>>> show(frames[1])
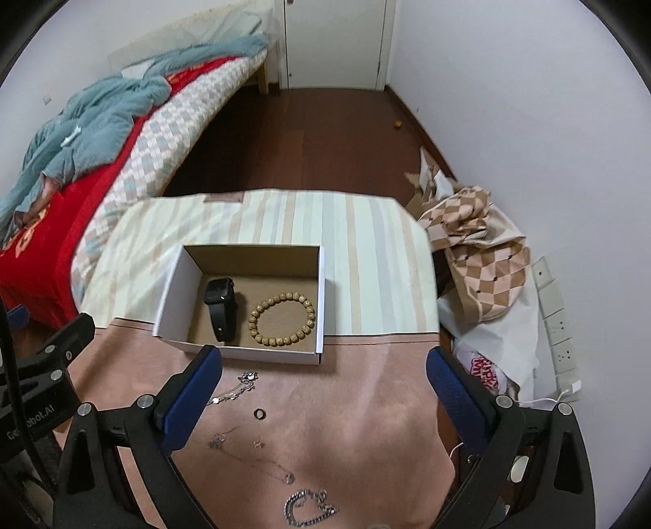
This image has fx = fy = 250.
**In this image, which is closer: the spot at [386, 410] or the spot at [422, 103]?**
The spot at [386, 410]

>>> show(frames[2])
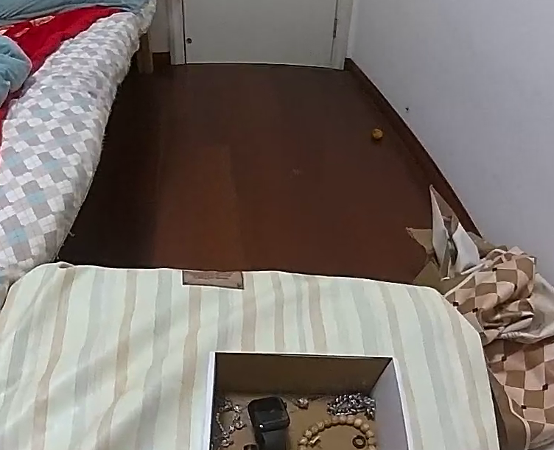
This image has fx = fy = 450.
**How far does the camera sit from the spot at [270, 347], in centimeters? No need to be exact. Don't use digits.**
Forty-eight centimetres

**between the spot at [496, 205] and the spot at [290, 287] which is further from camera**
The spot at [496, 205]

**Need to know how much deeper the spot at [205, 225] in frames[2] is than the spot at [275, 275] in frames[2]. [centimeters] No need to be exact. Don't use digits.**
Seventy-four centimetres

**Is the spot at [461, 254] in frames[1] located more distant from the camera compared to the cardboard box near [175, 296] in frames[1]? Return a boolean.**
True

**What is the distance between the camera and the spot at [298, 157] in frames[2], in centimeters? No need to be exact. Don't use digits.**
One hundred sixty-six centimetres

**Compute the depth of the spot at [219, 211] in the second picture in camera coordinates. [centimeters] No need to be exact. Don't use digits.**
One hundred thirty-seven centimetres

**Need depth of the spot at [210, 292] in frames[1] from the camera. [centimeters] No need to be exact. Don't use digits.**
Twenty-seven centimetres

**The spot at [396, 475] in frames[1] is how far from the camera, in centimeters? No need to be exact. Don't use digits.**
Twenty-one centimetres

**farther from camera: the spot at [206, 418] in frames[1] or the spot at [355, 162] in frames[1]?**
The spot at [355, 162] in frames[1]

